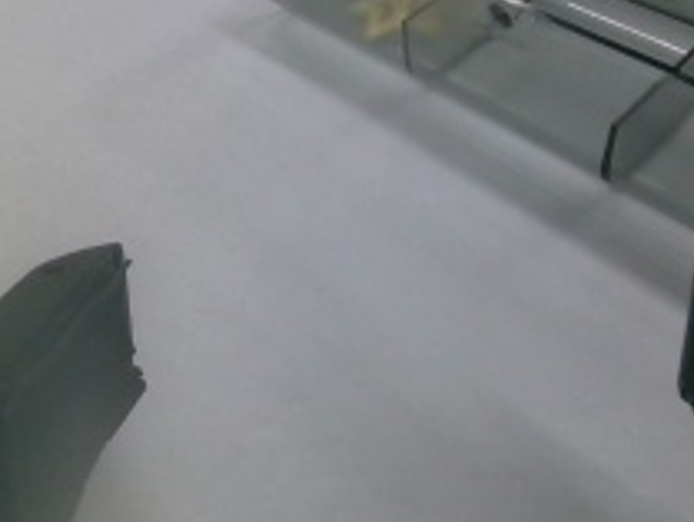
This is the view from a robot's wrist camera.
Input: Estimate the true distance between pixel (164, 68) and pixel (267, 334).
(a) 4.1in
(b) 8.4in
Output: (a) 4.1in
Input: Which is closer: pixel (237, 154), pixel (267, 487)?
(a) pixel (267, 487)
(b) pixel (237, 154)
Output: (a) pixel (267, 487)
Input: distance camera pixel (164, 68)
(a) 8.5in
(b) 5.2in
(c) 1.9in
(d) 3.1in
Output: (a) 8.5in
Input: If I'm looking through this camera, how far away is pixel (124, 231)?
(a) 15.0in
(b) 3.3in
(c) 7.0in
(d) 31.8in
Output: (c) 7.0in
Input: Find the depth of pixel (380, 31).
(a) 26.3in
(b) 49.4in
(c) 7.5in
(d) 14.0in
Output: (c) 7.5in
